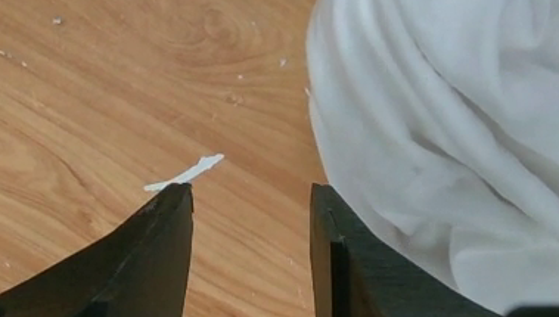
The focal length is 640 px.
Q: Tell me the distance from the viewpoint to the small white scrap near (207, 164). (Unit: cm) Answer in a sentence.
A: The small white scrap near (207, 164) sits about 23.8 cm away.
Q: Estimate, in the real 3D scene, the distance from the small white scrap near (207, 164) to pixel (68, 277). (Unit: cm) Answer in a sentence.
A: That's roughly 14.9 cm.
Q: From where this photo was taken, how far away is pixel (195, 201)? (Unit: cm) Answer in a sentence.
A: The camera is 24.3 cm from pixel (195, 201).
